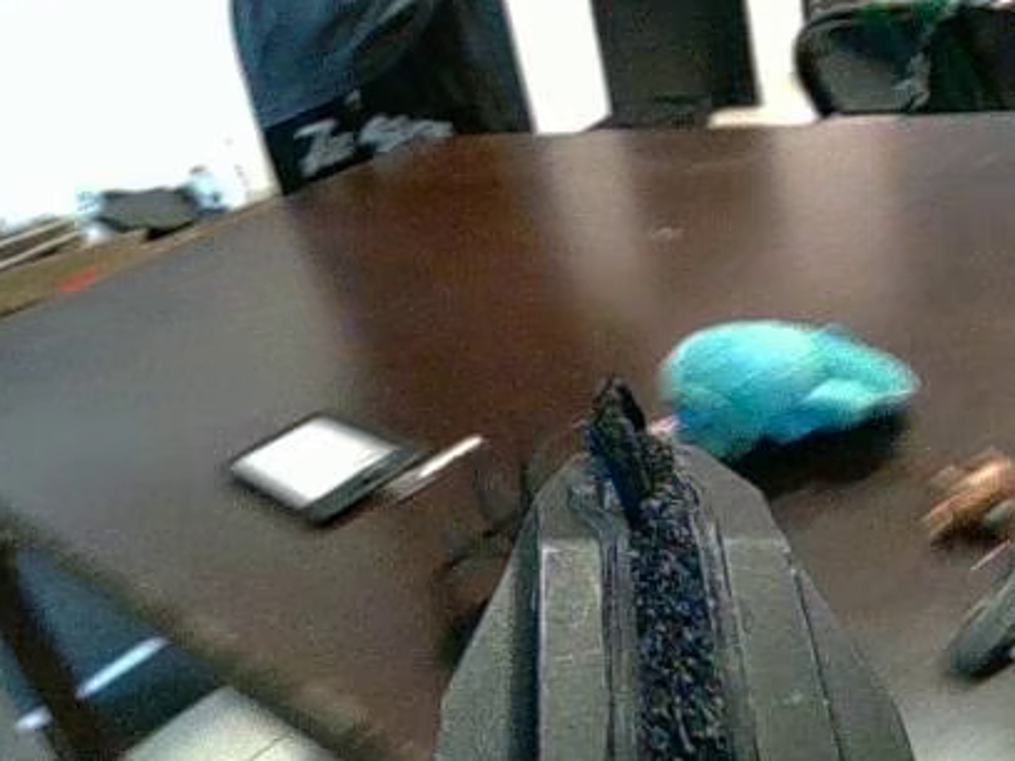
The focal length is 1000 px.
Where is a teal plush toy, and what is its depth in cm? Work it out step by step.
Location: (745, 381)
Edge pixels: (772, 322), (801, 435)
Apparent span = √((801 - 772)² + (435 - 322)²) = 117 px
Real span ≈ 5.0 cm
Distance = focal length · real span / apparent span = 1000 · 5.0 / 117 = 42.7 cm
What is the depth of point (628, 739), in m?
0.070
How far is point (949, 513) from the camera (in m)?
0.359
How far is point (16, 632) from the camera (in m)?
0.870
